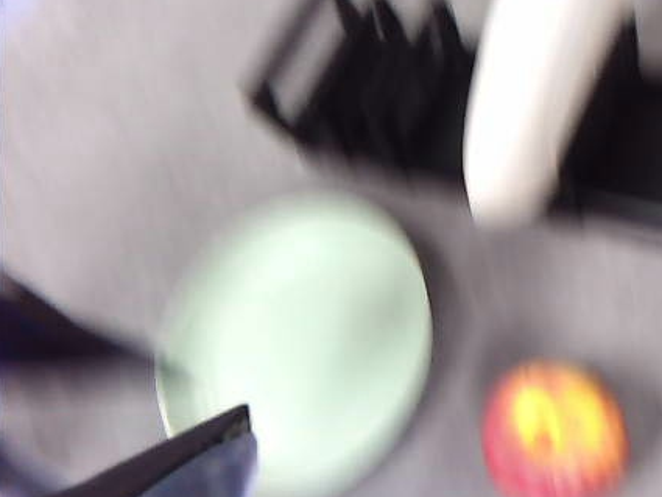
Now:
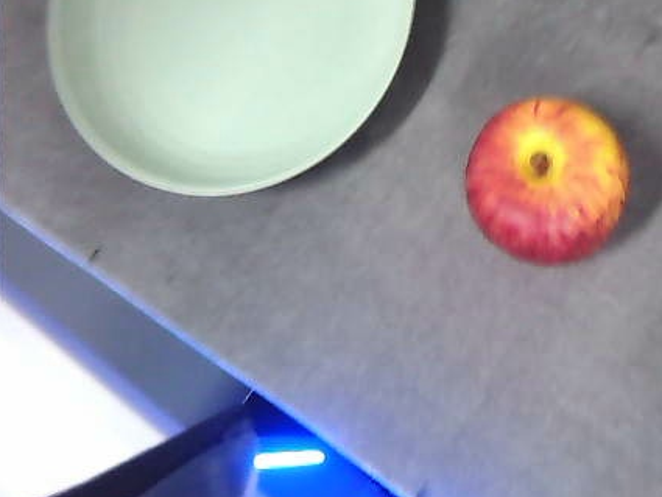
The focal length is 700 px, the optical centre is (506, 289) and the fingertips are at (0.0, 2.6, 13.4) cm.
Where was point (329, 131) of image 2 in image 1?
[380, 432]
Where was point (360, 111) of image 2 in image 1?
[404, 410]
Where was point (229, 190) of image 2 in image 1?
out of view
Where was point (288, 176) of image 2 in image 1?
[352, 480]
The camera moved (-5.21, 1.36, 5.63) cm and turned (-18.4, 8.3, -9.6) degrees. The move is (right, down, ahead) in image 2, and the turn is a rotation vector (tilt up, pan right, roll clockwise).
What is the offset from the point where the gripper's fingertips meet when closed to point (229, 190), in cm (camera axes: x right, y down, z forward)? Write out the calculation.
Same point in image 1: out of view, so can't triangulate
Depth ≈ 35.2 cm
Right of the camera ≈ -13.8 cm
Down from the camera ≈ -4.9 cm
From the fingertips = (right, down, depth) - fingertips = (-13.8, -4.9, 35.2) - (0.0, 2.6, 13.4) = (-13.8, -7.5, 21.8) cm
Between the fingers? no
